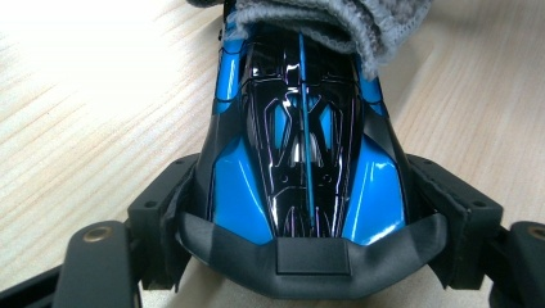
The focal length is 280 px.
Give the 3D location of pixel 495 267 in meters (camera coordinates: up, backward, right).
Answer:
(-0.024, -0.057, 0.046)

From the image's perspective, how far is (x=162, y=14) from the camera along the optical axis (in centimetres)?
16.6

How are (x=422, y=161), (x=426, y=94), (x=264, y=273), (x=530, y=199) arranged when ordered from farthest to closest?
(x=426, y=94) > (x=530, y=199) > (x=422, y=161) > (x=264, y=273)

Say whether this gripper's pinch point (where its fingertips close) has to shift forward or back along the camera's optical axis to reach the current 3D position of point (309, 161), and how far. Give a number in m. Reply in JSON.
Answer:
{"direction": "back", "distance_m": 0.041}

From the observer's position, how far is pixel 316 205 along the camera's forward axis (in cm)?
6.8

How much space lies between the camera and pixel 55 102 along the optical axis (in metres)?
0.132

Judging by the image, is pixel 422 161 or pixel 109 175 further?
pixel 109 175

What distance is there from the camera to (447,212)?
6.5 cm

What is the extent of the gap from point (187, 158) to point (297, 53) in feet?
0.158

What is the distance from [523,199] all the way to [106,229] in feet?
0.472

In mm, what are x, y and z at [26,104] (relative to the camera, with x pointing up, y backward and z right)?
(24, -131, -117)

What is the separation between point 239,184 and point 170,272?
0.027 meters

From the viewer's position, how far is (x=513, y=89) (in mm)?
138

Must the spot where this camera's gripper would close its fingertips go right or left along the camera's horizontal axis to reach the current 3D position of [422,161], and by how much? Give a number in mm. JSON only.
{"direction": "right", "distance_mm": 36}

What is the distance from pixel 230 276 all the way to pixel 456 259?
0.051 meters

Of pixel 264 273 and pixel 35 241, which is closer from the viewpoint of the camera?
pixel 264 273

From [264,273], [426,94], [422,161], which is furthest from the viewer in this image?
[426,94]

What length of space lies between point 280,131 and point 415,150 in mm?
74

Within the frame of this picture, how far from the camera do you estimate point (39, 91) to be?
5.33 inches

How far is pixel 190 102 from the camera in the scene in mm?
133

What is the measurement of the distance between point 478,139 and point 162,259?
134 millimetres

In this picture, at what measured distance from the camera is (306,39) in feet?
0.288

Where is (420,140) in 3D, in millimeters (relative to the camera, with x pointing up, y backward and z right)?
(6, -122, 65)

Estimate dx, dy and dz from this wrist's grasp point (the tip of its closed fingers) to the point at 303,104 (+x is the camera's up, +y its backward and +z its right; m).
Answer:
(0.021, 0.036, -0.001)

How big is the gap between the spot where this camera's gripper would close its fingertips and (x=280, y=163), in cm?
4.2

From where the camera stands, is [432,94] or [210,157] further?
[432,94]

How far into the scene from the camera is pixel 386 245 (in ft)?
0.201
